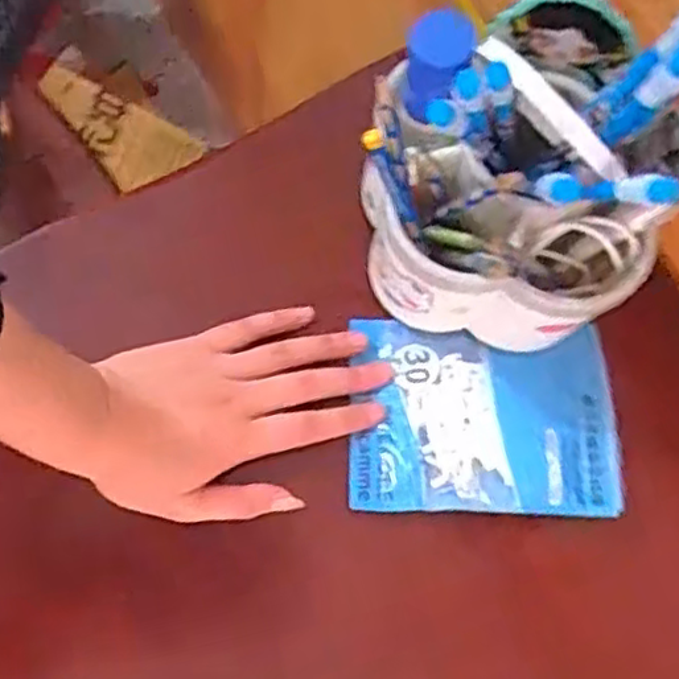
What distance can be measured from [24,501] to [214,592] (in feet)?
0.39

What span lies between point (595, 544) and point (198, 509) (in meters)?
0.21

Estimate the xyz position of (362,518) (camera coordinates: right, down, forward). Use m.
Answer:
(0.012, 0.098, 0.449)

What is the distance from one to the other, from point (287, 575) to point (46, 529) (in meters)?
0.14

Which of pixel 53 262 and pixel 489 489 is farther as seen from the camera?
pixel 53 262

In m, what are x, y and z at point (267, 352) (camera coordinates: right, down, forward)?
(-0.041, 0.007, 0.461)

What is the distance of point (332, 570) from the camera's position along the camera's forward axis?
1.507 ft

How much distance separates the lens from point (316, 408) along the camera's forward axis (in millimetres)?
459

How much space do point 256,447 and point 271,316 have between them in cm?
7.8

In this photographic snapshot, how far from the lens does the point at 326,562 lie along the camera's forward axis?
0.46 metres

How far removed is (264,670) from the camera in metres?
0.47

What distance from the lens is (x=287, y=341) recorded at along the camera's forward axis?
467mm

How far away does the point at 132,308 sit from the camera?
823 millimetres

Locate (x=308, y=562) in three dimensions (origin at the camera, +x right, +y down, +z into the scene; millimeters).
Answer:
(-18, 125, 457)

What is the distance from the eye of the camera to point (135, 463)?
42.0 cm

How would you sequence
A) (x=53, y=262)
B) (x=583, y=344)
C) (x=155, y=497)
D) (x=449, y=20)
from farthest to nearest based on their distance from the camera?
(x=53, y=262)
(x=583, y=344)
(x=155, y=497)
(x=449, y=20)

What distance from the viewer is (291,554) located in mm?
455

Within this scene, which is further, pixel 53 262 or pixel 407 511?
pixel 53 262

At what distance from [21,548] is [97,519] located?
4.4 cm

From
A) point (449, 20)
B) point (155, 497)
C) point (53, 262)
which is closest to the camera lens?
point (449, 20)

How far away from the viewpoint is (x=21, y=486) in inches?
16.18

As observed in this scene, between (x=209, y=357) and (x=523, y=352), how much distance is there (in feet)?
0.59
